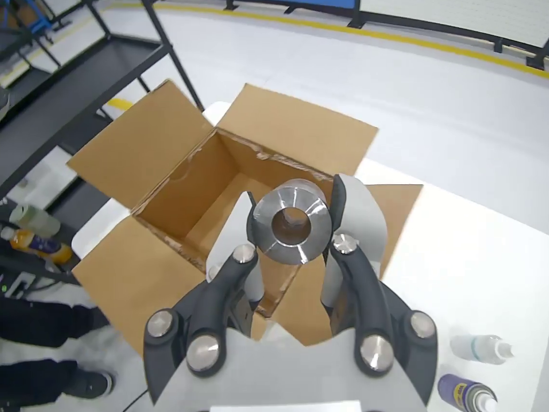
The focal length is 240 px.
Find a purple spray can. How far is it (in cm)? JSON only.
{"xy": [466, 392], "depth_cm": 29.9}
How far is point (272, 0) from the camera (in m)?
2.370
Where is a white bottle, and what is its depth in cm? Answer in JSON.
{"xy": [479, 347], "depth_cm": 32.8}
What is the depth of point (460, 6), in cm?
169.6
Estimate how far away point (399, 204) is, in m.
0.308
